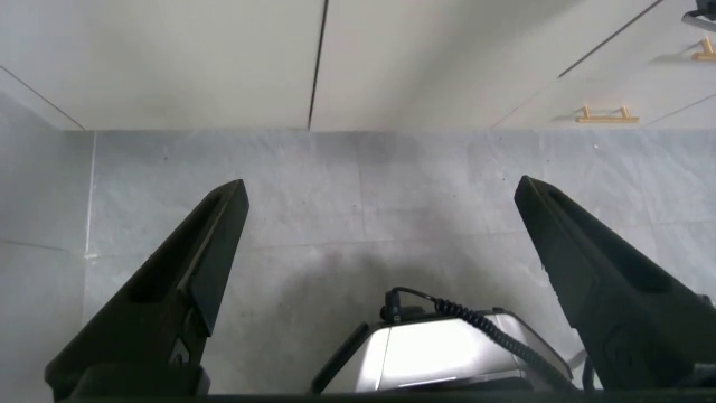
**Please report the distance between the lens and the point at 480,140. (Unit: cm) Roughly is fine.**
Maybe 91 centimetres.

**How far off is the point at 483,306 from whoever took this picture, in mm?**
Its depth is about 821 millimetres.

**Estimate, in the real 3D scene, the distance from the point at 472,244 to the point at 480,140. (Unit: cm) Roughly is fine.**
About 26 centimetres.

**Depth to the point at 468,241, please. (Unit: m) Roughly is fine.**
The point at 468,241 sits about 0.84 metres away.

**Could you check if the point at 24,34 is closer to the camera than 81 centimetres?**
yes

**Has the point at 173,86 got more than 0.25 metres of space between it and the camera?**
yes

